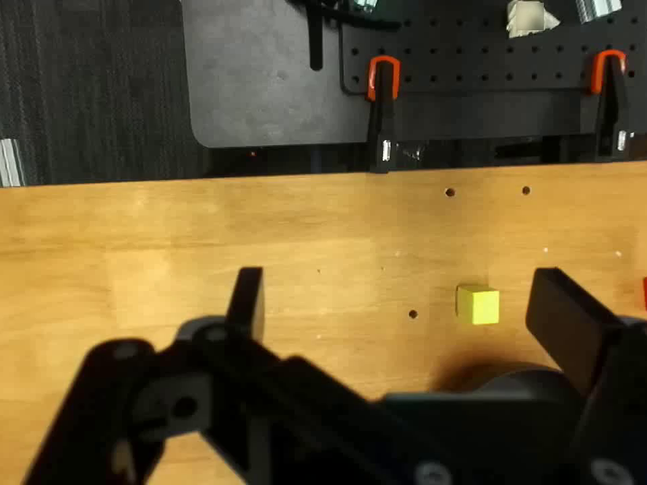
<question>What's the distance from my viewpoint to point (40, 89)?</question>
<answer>125.4cm</answer>
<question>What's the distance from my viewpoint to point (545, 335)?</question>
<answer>15.3cm</answer>
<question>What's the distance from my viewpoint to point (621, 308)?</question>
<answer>54.2cm</answer>
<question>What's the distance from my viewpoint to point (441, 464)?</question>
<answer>7.0cm</answer>
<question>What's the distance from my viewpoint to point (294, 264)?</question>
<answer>50.0cm</answer>
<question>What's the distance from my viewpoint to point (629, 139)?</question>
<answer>48.5cm</answer>
